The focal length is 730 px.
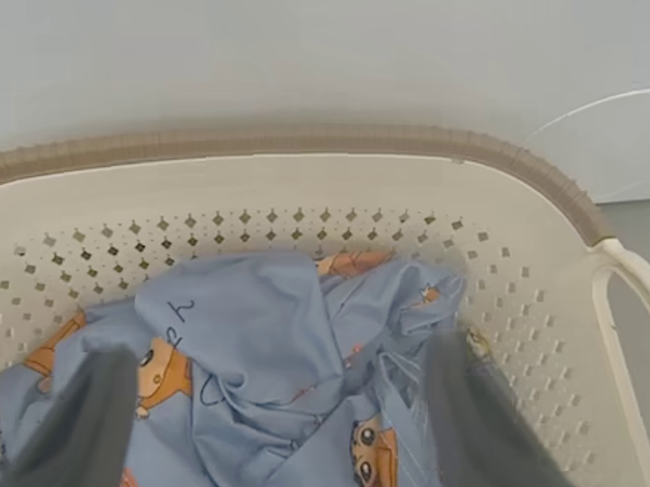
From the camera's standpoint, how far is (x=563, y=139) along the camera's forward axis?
0.355 meters

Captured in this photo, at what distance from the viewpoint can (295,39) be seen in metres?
0.258

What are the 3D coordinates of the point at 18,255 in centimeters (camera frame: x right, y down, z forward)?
(-12.9, 0.5, 30.2)

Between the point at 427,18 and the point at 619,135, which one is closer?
the point at 427,18

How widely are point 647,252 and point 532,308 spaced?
0.160 meters

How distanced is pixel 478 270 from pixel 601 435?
90 millimetres

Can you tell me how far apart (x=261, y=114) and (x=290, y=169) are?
0.084 feet

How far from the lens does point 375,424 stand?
0.310m

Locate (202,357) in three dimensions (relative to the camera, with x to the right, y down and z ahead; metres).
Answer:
(-0.049, 0.045, 0.290)

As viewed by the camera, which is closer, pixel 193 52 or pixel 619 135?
pixel 193 52

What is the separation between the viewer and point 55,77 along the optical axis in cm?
25.4

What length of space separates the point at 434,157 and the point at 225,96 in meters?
0.088

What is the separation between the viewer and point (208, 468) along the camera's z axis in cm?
28.6

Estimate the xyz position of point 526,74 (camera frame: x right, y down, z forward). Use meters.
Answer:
(0.082, -0.069, 0.301)

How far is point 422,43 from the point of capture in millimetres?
272

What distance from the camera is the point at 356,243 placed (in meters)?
0.346

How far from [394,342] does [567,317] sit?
75 millimetres

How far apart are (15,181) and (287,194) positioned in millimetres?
110

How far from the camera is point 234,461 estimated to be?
0.288m

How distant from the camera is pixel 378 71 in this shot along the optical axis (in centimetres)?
28.2
